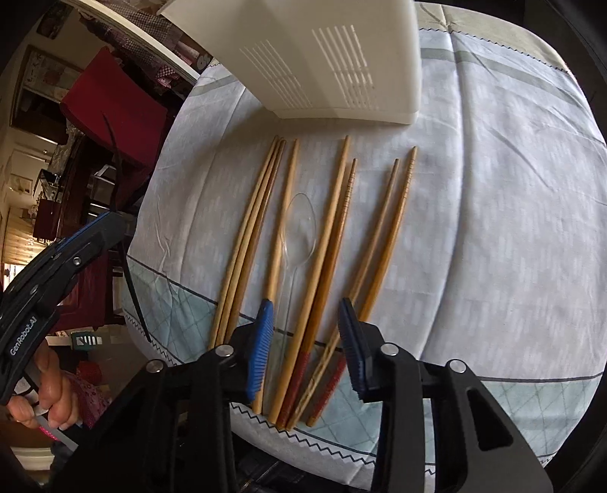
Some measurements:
Input: please estimate depth for the spot at (125, 182)
[cm] Round it.
Output: Approximately 93 centimeters.
Input: Taking depth into account, what's the distance between the spot at (125, 182) and the spot at (226, 154)? [cm] Round it.
Output: Approximately 113 centimeters.
Input: Need the farther of the spot at (302, 370) and the spot at (189, 195) from the camera.
Output: Farther: the spot at (189, 195)
Input: Between the spot at (226, 154) and the spot at (285, 409), which is nearer the lens?
Output: That's the spot at (285, 409).
Input: the depth at the spot at (439, 87)? [cm] Round it.
Output: 14 centimeters or so.
Input: Give the depth of the spot at (244, 253) relative to the camera. [cm] Round it.
Output: 19 centimeters or so.
